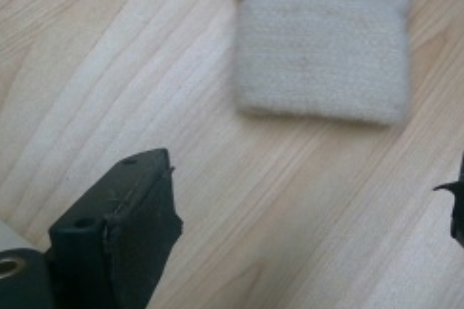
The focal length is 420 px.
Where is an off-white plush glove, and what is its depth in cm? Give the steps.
Pixel: (321, 63)
Opposite edges: (237, 39), (405, 39)
Apparent size = 405 - 237 = 168 px
Real size ~ 7.5 cm
Distance = focal length * real size / apparent size = 420 * 7.5 / 168 = 18.8 cm
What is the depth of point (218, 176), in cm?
17.0
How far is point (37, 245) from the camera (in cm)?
15.5
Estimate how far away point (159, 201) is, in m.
0.093
